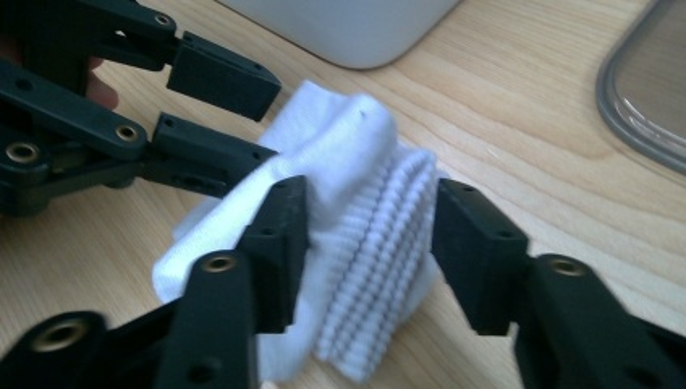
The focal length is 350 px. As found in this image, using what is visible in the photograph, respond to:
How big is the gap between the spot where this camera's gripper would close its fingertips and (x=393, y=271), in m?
0.02

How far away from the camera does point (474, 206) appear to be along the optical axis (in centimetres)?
8.2

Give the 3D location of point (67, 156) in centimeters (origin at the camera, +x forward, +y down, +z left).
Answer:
(9.9, -1.1, 7.8)

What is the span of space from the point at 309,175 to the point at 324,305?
0.121 ft

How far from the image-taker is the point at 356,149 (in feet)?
0.34

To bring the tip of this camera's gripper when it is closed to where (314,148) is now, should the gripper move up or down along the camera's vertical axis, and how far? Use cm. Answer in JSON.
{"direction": "up", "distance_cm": 2.0}

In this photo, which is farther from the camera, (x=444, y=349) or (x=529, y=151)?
(x=529, y=151)

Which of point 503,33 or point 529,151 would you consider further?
point 503,33

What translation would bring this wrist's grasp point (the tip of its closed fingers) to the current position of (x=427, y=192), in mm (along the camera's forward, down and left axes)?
(7, -7, -20)

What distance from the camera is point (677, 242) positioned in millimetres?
123

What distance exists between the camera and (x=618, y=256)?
4.89 inches

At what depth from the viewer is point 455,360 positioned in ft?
0.39

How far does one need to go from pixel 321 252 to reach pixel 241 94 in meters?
0.08

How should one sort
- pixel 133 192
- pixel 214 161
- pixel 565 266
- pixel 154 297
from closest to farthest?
1. pixel 565 266
2. pixel 214 161
3. pixel 154 297
4. pixel 133 192

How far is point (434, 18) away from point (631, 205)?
0.400ft

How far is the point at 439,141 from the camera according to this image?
0.16 m

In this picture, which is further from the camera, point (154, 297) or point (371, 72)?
point (371, 72)

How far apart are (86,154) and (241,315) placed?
3.21 inches

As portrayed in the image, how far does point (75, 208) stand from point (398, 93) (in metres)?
0.17

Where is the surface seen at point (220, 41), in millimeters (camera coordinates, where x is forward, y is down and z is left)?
(209, -91, 73)

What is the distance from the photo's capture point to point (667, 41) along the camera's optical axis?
15.8 centimetres

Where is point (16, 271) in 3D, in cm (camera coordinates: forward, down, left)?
(15.9, 3.5, 14.8)

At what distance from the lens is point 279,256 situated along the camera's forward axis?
7.0cm

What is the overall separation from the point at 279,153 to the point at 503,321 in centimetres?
8.0

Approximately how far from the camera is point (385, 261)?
0.10 m

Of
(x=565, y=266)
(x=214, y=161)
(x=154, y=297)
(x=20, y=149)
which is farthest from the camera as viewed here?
(x=154, y=297)

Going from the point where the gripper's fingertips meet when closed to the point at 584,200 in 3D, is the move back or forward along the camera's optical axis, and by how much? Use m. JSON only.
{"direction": "forward", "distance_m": 0.023}
